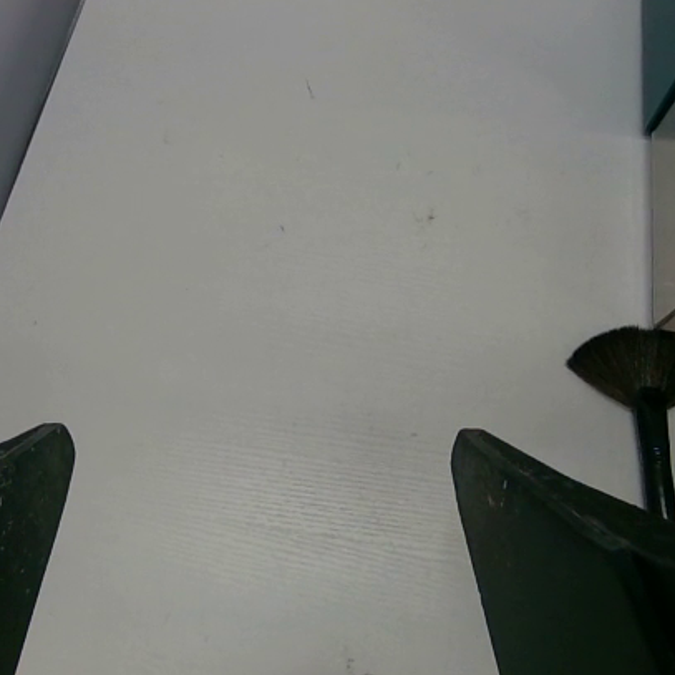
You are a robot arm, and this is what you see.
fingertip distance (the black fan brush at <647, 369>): 0.298 m
